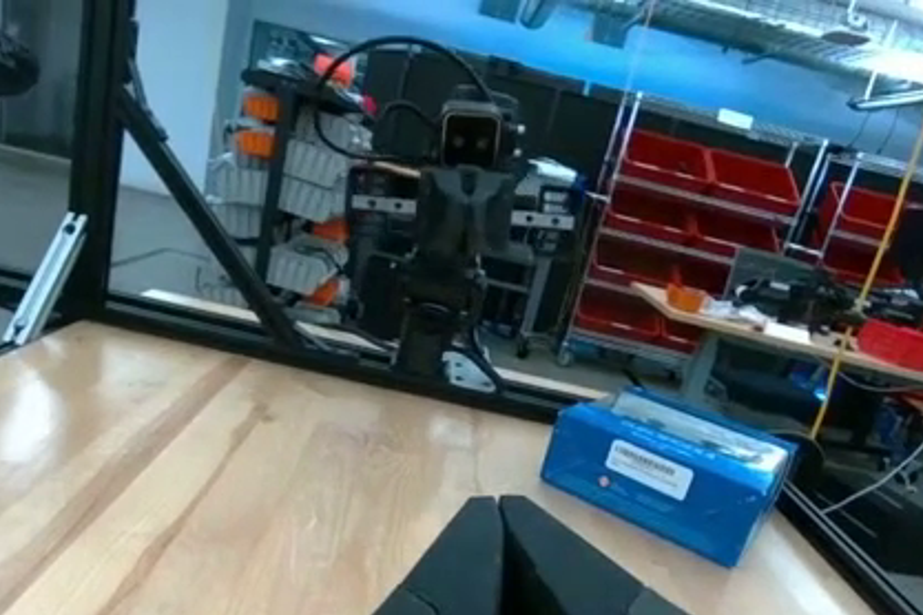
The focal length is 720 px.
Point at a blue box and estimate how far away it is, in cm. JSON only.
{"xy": [669, 465], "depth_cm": 54.0}
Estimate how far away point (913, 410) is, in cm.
345.8
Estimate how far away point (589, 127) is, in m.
3.690
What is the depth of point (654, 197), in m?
3.670
